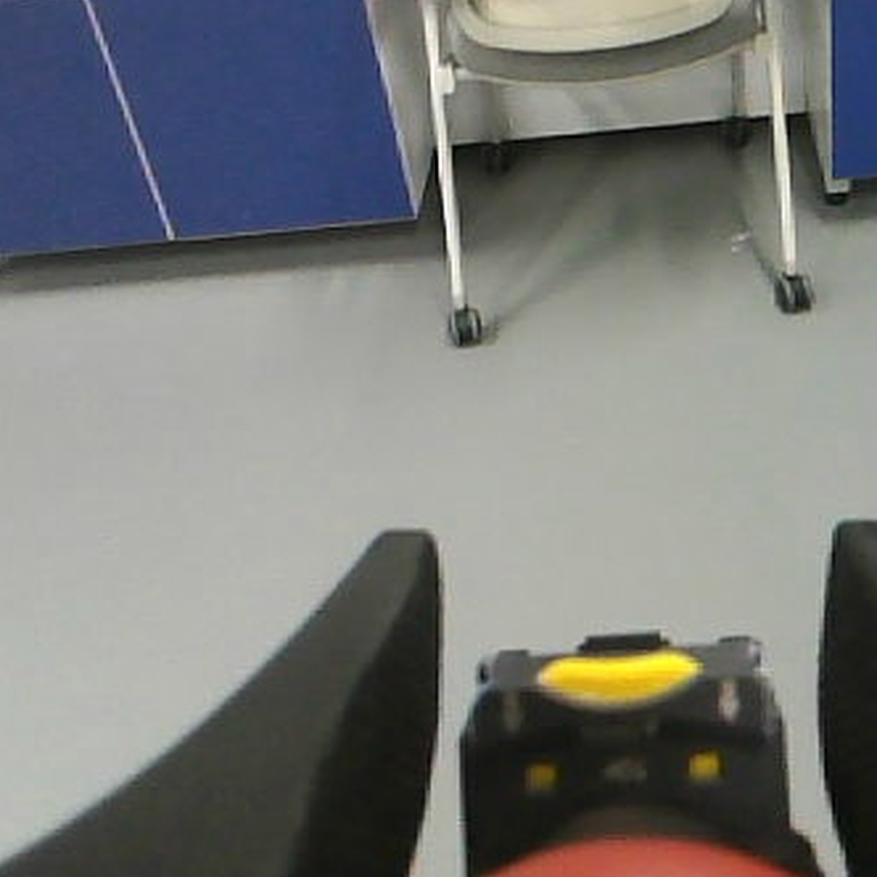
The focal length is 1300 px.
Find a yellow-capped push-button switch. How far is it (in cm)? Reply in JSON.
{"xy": [582, 677], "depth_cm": 10.9}
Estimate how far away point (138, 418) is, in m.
1.865
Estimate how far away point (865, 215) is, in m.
2.107
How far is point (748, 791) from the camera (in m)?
0.098
